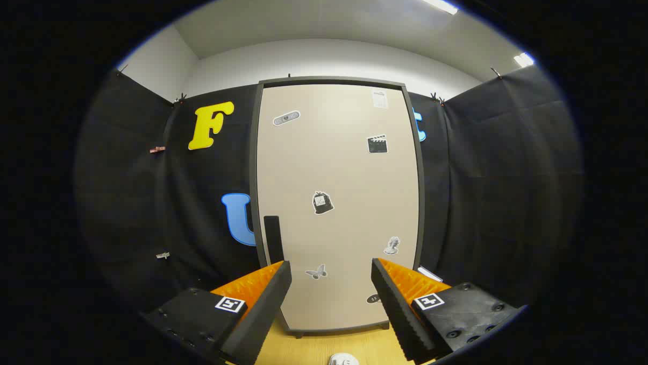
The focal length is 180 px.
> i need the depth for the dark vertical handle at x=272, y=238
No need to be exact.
35 centimetres or so.
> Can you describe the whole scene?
A two-fingered gripper with orange inner pads faces a pale beige panel with a dark frame and several stickers on it. Black curtains hang on both sides, with a yellow letter F and a blue U-shaped letter on the left. White walls and a ceiling with lights are visible above.
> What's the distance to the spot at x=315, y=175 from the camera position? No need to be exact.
The spot at x=315, y=175 sits about 36 centimetres away.
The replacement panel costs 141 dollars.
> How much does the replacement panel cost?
141 dollars
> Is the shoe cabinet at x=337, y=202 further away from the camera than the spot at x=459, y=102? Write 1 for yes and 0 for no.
0
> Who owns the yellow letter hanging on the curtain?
The photo can't tell.
